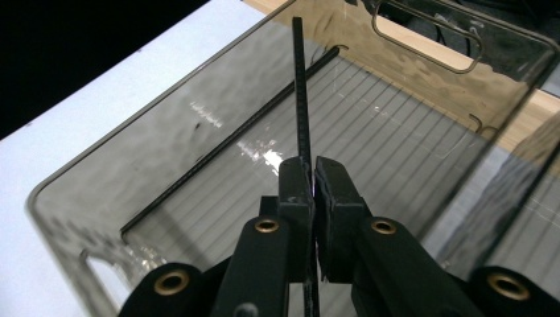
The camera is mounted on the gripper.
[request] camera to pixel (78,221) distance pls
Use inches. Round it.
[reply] 7 in
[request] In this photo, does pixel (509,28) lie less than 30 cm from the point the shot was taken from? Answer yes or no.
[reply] yes
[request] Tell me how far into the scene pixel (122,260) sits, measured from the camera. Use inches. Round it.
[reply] 7 in
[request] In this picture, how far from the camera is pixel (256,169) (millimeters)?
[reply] 224 mm
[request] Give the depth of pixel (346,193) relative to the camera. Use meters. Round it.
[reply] 0.08 m
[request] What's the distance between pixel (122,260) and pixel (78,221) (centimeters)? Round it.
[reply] 4 cm
